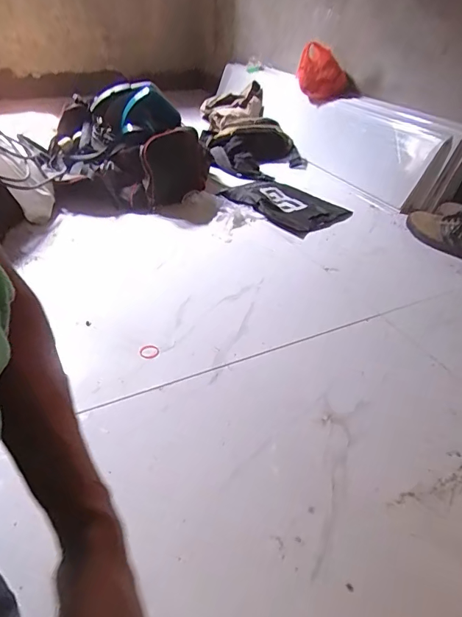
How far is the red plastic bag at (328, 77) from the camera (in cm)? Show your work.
Opposite edges: (310, 41), (353, 97)
True span: about 23.1 cm
Span in the image = sqrt((353 - 310)^2 + (97 - 41)^2) = 71 px
Focal length: about 420 px
Depth = focal length * true span / span in the image = 420 * 23.1 / 71 = 136.6 cm
